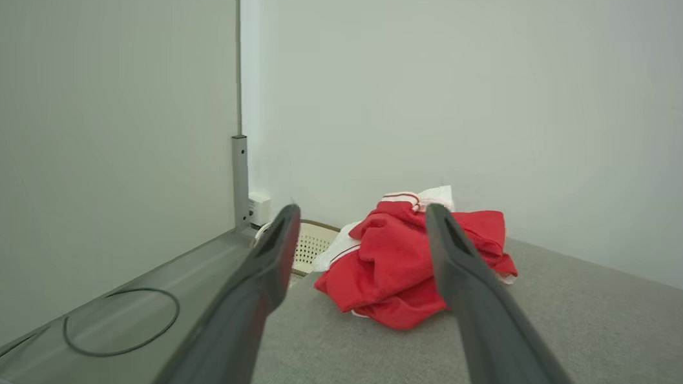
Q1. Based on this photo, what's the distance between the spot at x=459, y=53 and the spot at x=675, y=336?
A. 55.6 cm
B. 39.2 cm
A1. A. 55.6 cm

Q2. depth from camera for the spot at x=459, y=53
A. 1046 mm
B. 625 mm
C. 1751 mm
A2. B. 625 mm

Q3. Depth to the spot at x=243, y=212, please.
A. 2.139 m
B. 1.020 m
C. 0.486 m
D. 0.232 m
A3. B. 1.020 m

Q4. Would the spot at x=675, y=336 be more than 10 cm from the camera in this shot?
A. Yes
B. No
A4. A. Yes

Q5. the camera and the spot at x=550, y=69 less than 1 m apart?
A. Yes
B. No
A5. A. Yes

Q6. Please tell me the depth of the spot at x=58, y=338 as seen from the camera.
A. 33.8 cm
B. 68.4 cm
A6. B. 68.4 cm

